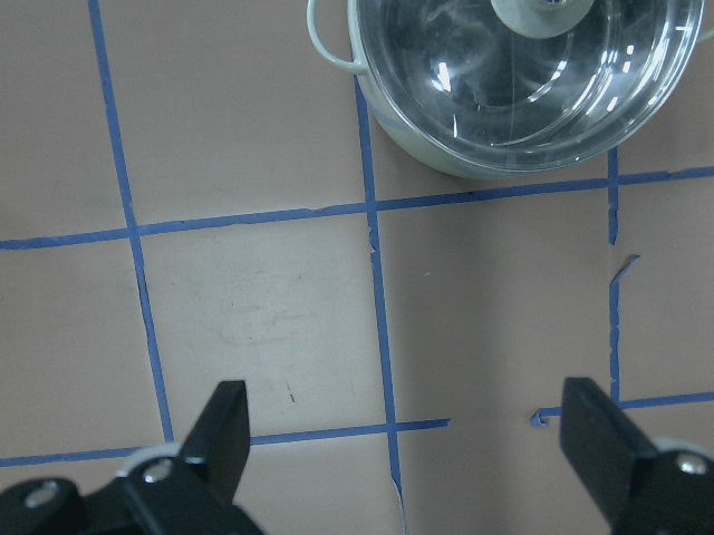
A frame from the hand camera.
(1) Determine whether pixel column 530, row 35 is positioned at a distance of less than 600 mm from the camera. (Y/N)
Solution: Y
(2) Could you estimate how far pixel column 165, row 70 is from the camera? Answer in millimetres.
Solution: Estimated at 494 mm.
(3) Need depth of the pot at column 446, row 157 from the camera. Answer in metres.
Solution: Somewhere near 0.391 m.
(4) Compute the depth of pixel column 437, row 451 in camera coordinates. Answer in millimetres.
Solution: Close to 564 mm.
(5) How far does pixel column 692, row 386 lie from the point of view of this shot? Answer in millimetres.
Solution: It's roughly 553 mm from the lens.
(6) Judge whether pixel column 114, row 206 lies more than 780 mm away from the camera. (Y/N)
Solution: N
